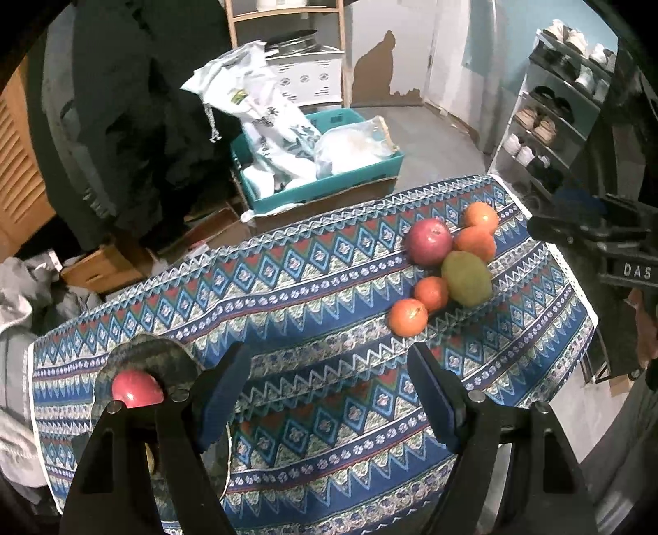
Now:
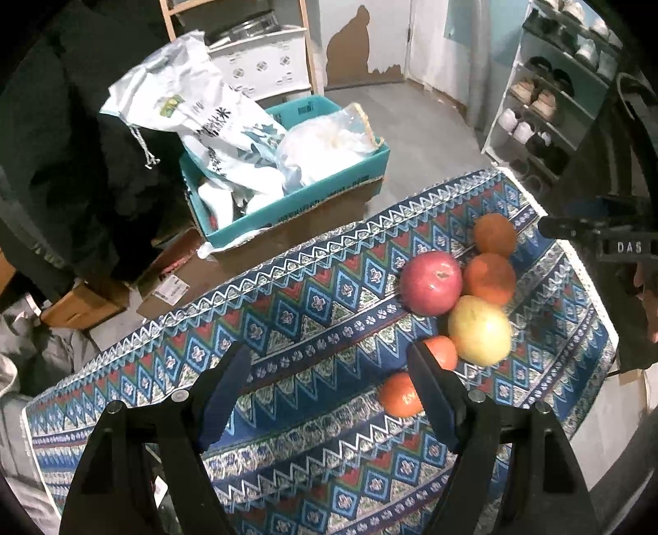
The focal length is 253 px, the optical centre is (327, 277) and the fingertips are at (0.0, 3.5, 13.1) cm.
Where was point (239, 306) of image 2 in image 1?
[283, 244]
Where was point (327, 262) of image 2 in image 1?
[353, 221]
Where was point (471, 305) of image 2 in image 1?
[459, 256]
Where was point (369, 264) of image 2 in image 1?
[383, 226]
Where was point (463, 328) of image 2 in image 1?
[453, 271]
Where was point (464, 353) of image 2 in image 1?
[454, 292]
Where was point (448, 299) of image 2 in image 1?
[442, 250]
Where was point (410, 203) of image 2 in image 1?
[416, 190]
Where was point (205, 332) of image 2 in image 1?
[252, 261]
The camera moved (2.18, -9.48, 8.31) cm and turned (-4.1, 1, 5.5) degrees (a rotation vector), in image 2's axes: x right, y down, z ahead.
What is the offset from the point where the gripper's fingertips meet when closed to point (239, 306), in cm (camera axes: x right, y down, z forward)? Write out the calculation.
Same point in image 1: (283, 244)
Lens distortion: small
With the camera's turn undone = (283, 244) rotated by (4.1, -1, -5.5) degrees = (274, 230)
Disparity in y = 230 - 306 = -76 px
Pixels from centre = 230 - 277 = -47 px
Depth = (focal length * move down - pixels from centre * move ahead) / disparity = (253 * (-9.48) - (-47) * 8.31) / (-76) = (-2398.44 - (-390.57)) / (-76) = -2007.87 / (-76) = 26.4 cm
Right of the camera: about -9.6 cm
Down from the camera: about 3.2 cm
From the fingertips = (right, down, depth) - fingertips = (-9.6, 3.2, 26.4) - (0.0, 3.5, 13.1) = (-9.6, -0.3, 13.3) cm
Between the fingers? no
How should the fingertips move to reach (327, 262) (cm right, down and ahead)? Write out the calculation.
Same point in image 1: (353, 221)
Lens distortion: small
With the camera's turn undone = (353, 221) rotated by (4.1, -1, -5.5) degrees = (343, 200)
Disparity in y = 200 - 262 = -62 px
Pixels from centre = 200 - 277 = -77 px
Depth = (focal length * move down - pixels from centre * move ahead) / disparity = (253 * (-9.48) - (-77) * 8.31) / (-62) = (-2398.44 - (-639.87)) / (-62) = -1758.57 / (-62) = 28.4 cm
Right of the camera = (x - centre x) * depth / focal length = (327 - 327) * 28.4 / 253 = 0.0 cm
Down from the camera = (y - centre y) * depth / focal length = (262 - 277) * 28.4 / 253 = -1.7 cm
From the fingertips = (right, down, depth) - fingertips = (0.0, -1.7, 28.4) - (0.0, 3.5, 13.1) = (0.0, -5.2, 15.3) cm
Between the fingers? no
